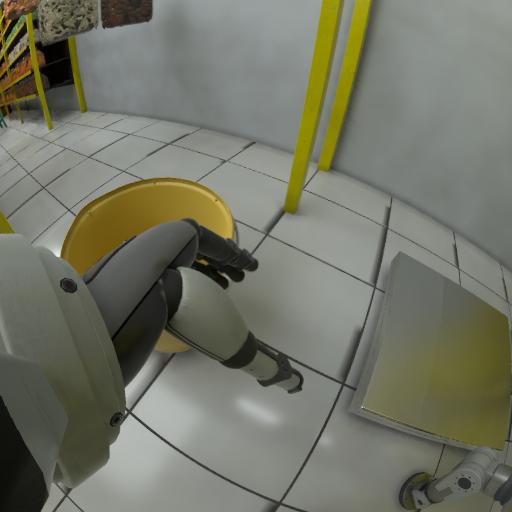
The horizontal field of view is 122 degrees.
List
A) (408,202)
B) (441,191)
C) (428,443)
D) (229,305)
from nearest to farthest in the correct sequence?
1. (229,305)
2. (428,443)
3. (441,191)
4. (408,202)

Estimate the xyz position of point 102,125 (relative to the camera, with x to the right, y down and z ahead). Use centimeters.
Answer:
(-107.1, -91.1, 126.7)

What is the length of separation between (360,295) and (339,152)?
645 millimetres

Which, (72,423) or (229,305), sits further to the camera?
(229,305)

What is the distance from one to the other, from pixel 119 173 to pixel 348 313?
99.9 cm

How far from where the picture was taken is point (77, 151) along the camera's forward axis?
102.0 centimetres

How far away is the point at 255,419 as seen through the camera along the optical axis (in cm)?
39.2

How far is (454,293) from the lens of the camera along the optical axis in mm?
520

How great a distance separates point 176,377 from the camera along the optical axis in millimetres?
430

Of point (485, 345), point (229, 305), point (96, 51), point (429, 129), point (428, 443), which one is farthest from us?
point (96, 51)

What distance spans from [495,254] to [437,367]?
33.70 inches

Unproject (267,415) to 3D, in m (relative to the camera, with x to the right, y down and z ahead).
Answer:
(0.022, 0.312, 0.399)

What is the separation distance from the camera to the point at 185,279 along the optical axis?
0.250 feet

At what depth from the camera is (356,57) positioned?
577 mm

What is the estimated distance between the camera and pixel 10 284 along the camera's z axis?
0.024 meters

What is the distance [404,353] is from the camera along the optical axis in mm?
413

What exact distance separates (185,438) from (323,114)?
1.125m

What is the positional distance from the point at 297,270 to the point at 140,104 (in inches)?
59.31

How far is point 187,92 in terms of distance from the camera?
1054 millimetres

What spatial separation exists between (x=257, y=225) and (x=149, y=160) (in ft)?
2.031

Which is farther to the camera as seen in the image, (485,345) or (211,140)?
(211,140)

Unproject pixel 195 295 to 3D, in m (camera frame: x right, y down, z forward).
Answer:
(-0.020, 0.013, 0.075)

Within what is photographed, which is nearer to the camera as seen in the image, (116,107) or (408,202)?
(408,202)
